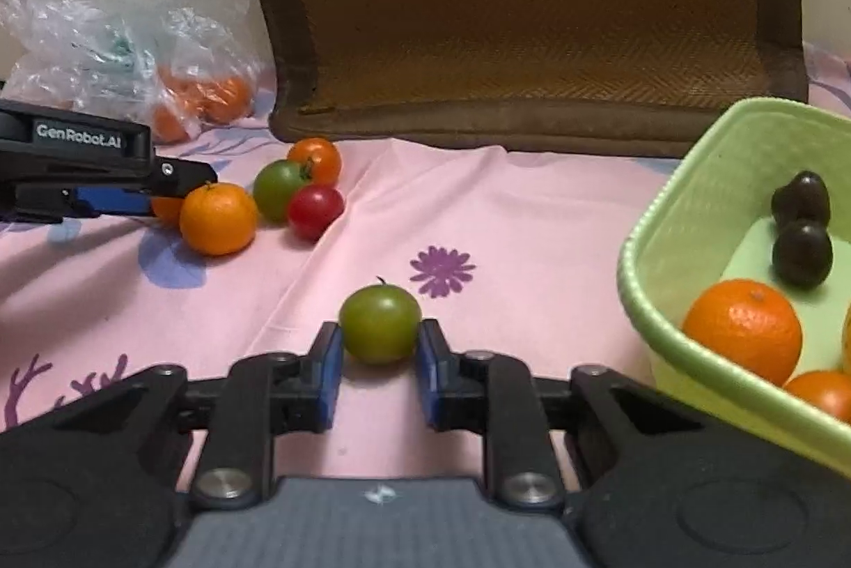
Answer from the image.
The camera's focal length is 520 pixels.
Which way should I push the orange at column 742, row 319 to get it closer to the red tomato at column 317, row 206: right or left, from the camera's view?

Left

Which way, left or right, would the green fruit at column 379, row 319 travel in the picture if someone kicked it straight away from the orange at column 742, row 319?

Left

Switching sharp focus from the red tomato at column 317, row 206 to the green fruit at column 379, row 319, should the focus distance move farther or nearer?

Nearer

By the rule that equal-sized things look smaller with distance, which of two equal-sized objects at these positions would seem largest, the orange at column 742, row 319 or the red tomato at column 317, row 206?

The orange

